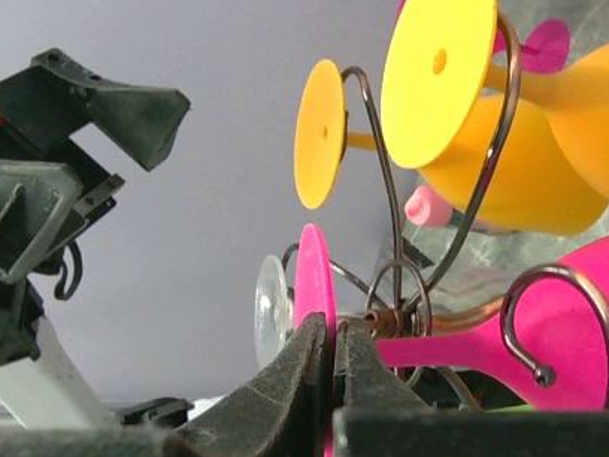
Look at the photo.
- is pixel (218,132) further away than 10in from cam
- yes
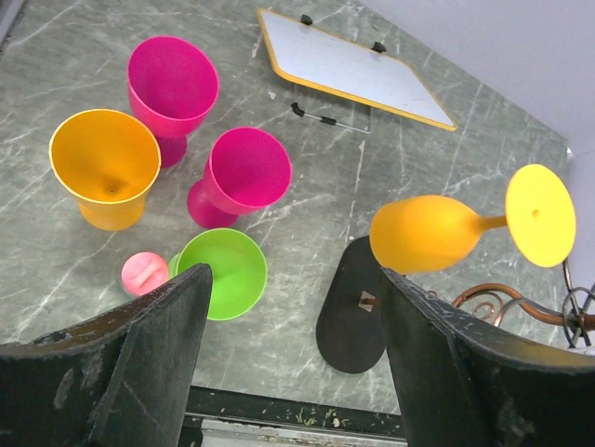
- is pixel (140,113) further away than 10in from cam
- yes
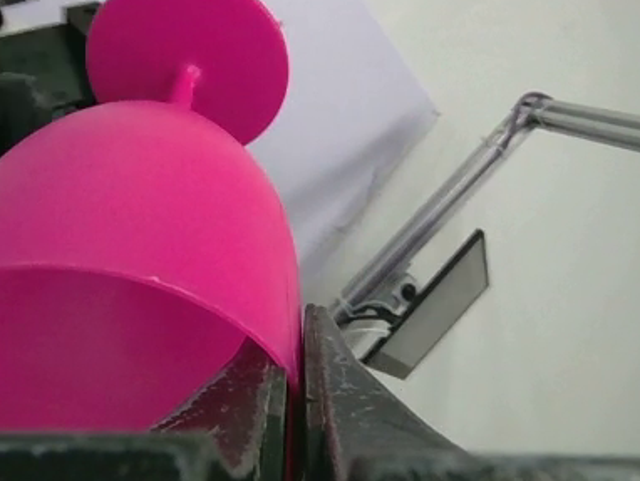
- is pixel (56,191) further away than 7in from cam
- no
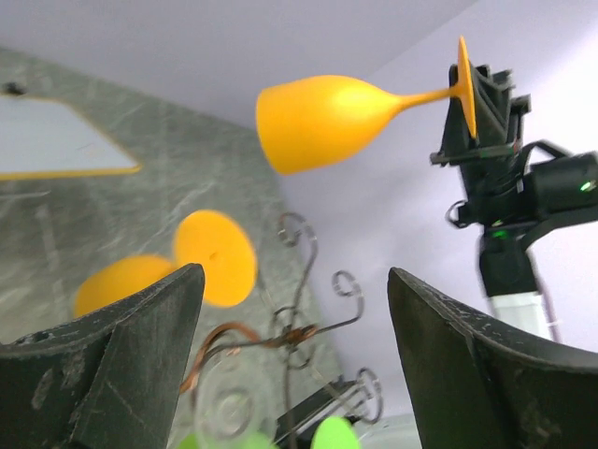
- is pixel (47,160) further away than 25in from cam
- no
